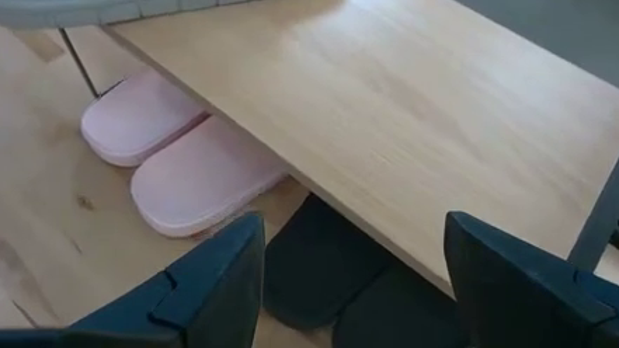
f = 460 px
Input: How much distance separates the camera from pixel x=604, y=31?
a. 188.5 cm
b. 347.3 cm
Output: a. 188.5 cm
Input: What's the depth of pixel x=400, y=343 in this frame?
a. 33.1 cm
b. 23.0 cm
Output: a. 33.1 cm
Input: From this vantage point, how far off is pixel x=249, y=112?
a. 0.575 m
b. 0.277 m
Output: b. 0.277 m
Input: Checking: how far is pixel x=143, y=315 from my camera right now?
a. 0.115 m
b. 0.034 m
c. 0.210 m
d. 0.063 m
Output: d. 0.063 m
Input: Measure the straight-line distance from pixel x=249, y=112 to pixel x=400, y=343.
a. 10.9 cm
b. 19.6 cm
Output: b. 19.6 cm
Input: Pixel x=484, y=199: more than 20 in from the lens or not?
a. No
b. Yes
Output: a. No
